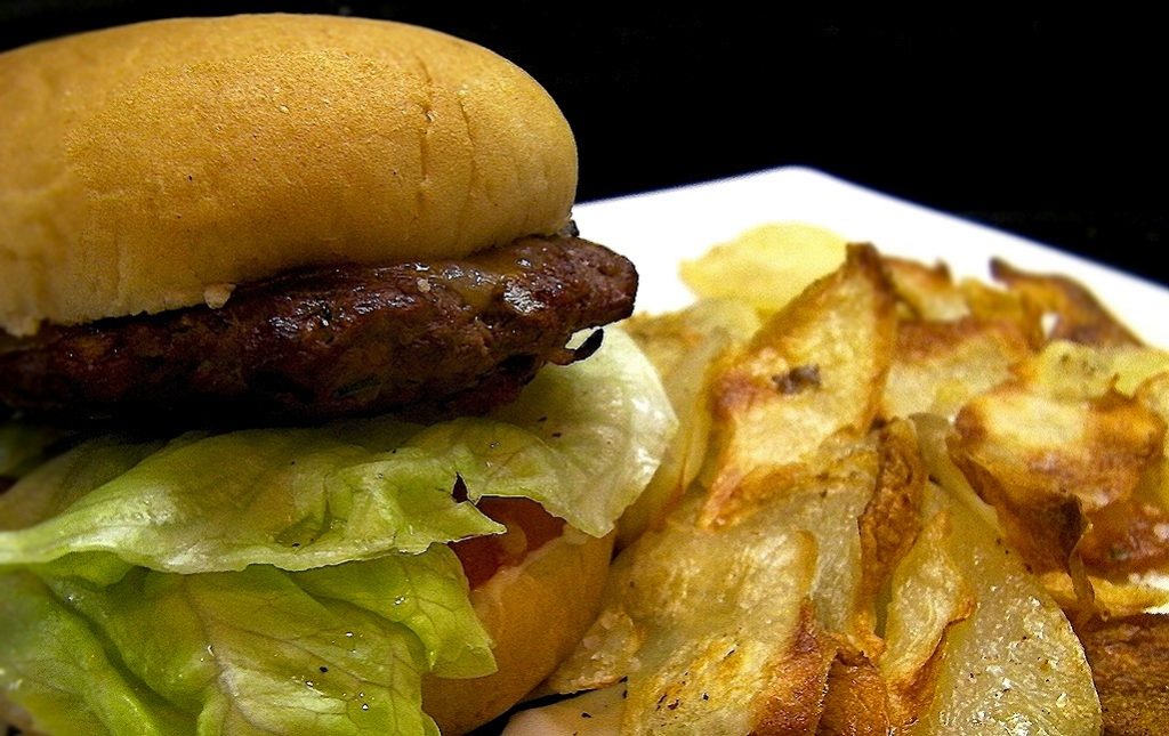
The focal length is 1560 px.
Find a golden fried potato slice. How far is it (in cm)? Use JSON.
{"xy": [804, 381], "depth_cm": 24.0}
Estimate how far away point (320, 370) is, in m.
0.186
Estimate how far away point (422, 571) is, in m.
0.192
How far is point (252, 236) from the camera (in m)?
0.185
